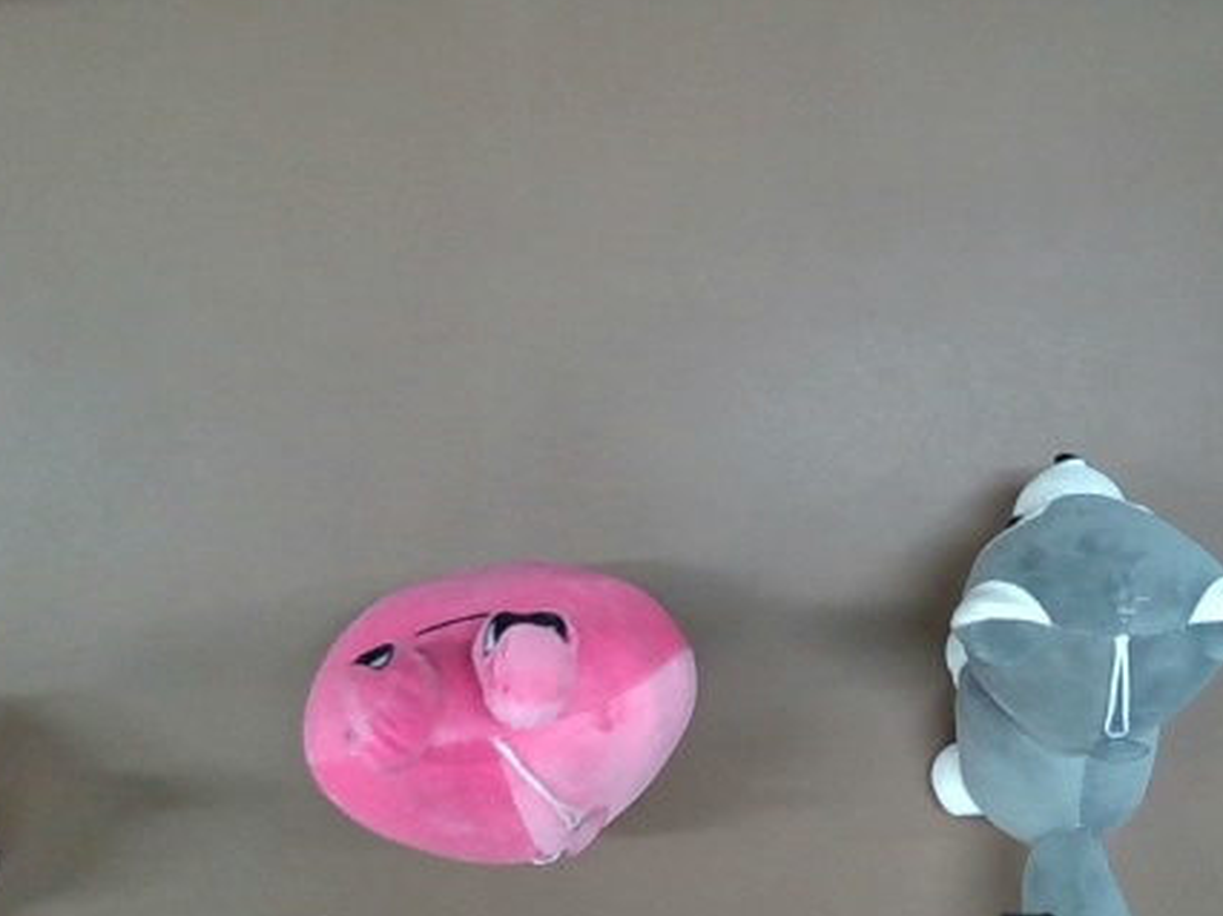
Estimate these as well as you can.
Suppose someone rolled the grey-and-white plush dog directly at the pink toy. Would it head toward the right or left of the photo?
left
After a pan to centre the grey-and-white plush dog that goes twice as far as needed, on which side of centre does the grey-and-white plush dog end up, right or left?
left
